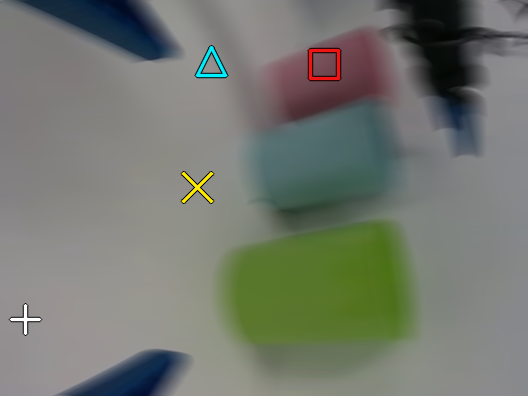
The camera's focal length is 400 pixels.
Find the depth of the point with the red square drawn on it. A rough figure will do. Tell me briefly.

Looks like 743mm.

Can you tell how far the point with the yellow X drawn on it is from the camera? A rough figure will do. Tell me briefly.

It's roughly 527mm from the lens.

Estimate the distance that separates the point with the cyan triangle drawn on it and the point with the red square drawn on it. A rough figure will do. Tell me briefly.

236mm

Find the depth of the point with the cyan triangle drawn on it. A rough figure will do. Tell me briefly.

Its depth is about 616mm.

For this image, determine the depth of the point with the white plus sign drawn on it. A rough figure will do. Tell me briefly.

Maybe 308mm.

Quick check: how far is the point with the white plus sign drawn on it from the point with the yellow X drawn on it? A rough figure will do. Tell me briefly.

Roughly 263mm.

